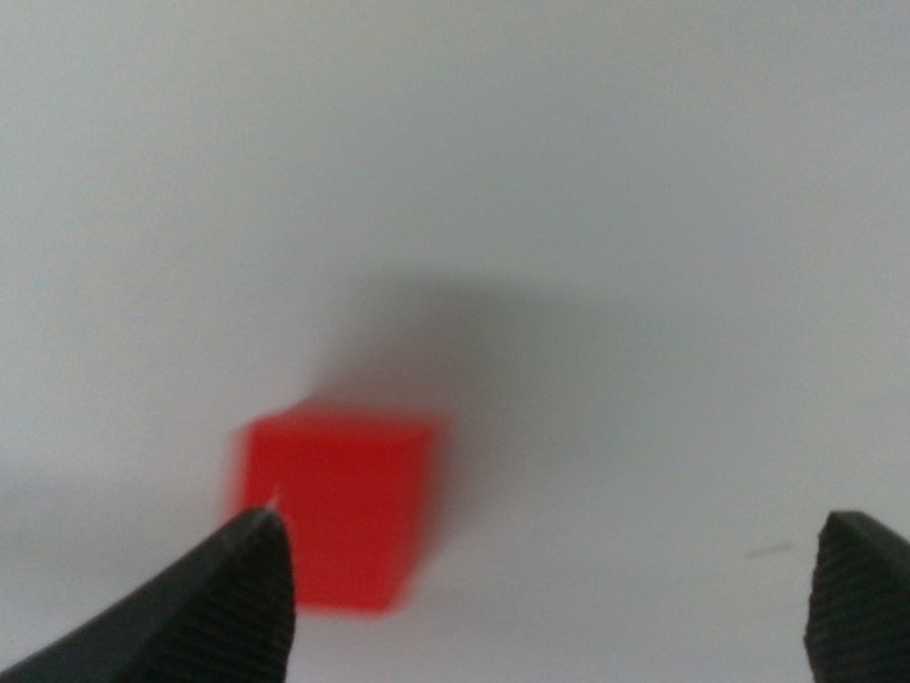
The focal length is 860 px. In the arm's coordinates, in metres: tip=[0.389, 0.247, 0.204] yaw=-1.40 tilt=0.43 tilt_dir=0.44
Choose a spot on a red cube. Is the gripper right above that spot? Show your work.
Red cube: pixel (338, 461)
Spot straight below the gripper: (592, 462)
Gap right in the picture ≈ -0.068 m
Gap up in the picture ≈ 0.004 m
Picture right, in the arm's axes = (cos(yaw), sin(yaw)) = (cos(-1.40), sin(-1.40)) = (0.170, -0.985)
Picture up, in the arm's axes = (-sin(yaw), cos(yaw)) = (0.985, 0.170)
Move = gap right * picture right + gap up * picture up = -0.068 * (0.170, -0.985) + 0.004 * (0.985, 0.170) = (-0.008, 0.068) m
New position = tip + move = (0.389, 0.247) + (-0.008, 0.068) = (0.381, 0.315) m
Distance to move = sqrt((-0.008)^2 + 0.068^2) = 0.068 m
Lined up (within 0.02 m)? 0.068 >= 0.02, so no
